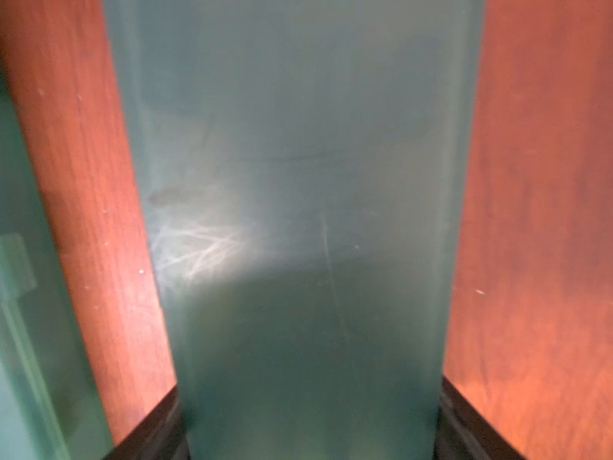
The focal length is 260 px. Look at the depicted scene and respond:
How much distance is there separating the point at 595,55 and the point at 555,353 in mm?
108

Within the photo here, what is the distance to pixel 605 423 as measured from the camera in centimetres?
11.5

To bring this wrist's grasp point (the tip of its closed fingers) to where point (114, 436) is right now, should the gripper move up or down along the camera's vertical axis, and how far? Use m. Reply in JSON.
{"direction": "down", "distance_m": 0.034}

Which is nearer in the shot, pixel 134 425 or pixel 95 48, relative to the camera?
pixel 95 48

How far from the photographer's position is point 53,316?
95 mm

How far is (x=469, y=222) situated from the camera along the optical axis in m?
0.095

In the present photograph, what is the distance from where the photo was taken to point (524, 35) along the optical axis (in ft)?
0.269

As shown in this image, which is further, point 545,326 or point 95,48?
point 545,326

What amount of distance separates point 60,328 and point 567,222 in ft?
0.635

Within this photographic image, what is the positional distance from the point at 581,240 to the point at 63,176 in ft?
0.638

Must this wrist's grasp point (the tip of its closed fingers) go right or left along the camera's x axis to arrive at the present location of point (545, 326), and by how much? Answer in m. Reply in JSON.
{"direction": "right", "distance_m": 0.096}

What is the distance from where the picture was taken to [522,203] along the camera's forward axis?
0.094 m

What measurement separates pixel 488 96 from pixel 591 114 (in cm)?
3.9

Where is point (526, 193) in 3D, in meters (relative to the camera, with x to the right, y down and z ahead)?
(0.083, -0.013, 0.093)

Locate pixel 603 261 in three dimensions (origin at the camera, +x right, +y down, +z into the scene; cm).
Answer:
(11.9, 1.2, 9.9)

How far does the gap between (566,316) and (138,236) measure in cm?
17.3

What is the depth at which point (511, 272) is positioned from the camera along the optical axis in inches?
3.93

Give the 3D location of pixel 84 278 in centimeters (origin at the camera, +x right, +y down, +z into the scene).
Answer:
(-8.4, 1.7, 10.1)

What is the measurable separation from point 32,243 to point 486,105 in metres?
0.160

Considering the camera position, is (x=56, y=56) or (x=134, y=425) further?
(x=134, y=425)

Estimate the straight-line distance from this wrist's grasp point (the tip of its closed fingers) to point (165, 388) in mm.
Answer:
66

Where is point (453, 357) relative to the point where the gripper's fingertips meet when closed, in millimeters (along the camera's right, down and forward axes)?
(58, 1, 12)

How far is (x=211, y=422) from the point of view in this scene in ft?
0.232

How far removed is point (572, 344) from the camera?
0.106m

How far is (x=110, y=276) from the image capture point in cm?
10.1
